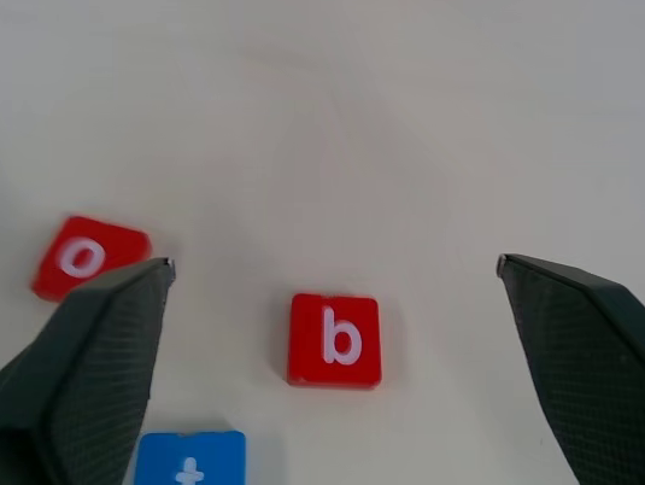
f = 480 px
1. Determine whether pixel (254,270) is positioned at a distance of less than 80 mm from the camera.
no
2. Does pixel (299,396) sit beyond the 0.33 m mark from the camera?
no
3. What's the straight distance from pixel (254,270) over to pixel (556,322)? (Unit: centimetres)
about 11.9 cm
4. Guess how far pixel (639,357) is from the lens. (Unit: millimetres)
about 64 mm
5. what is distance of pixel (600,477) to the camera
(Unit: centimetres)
about 7.1 cm
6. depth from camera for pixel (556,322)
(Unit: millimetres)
about 83 mm
